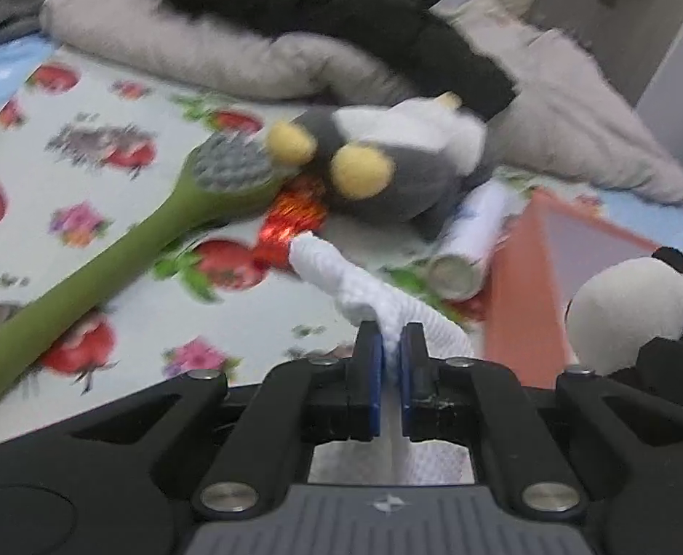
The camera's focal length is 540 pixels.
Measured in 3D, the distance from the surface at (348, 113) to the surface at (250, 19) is 0.298 m.
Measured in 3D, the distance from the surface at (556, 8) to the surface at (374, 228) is 1.940 m.
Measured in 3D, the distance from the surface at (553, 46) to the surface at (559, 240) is 0.960 m.
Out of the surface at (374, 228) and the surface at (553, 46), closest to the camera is the surface at (374, 228).
